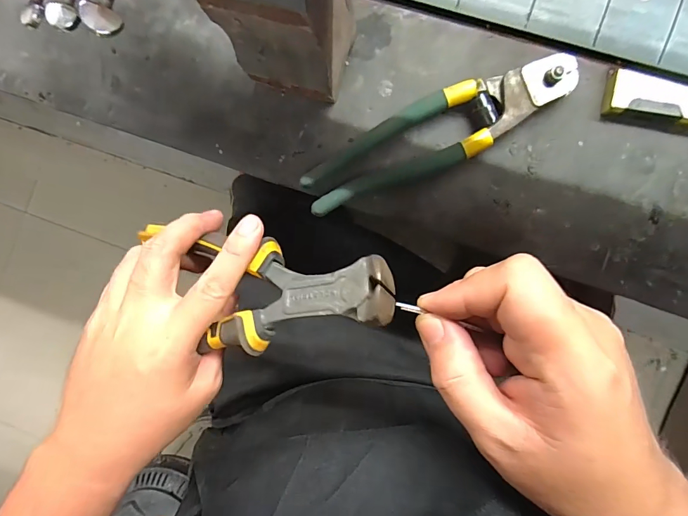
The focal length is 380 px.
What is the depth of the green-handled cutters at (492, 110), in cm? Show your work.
Edges: (303, 187), (579, 69)
Physical size: about 20.7 cm
Size in pixels = sqrt((579 - 303)^2 + (187 - 69)^2) = 300 px
Distance = focal length * physical size / size in pixels = 380 * 20.7 / 300 = 26.2 cm
